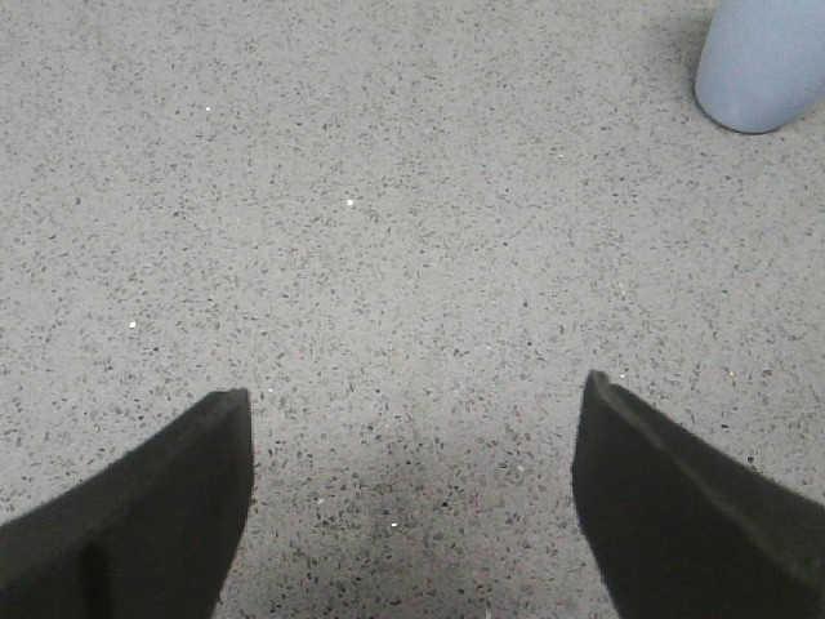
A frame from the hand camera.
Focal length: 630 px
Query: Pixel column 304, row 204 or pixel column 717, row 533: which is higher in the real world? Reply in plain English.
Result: It's pixel column 717, row 533.
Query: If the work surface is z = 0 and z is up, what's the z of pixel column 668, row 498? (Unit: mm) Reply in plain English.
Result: Its height is 177 mm.
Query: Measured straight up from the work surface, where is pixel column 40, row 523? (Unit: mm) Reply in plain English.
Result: It's 188 mm up.
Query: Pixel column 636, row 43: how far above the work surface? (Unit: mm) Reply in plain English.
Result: It's 0 mm up.
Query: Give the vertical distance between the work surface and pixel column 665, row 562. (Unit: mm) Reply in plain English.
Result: Its height is 172 mm.
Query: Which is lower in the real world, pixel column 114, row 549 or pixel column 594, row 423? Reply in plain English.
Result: Pixel column 594, row 423 is lower.
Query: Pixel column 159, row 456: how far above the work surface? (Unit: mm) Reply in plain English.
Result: It's 175 mm up.
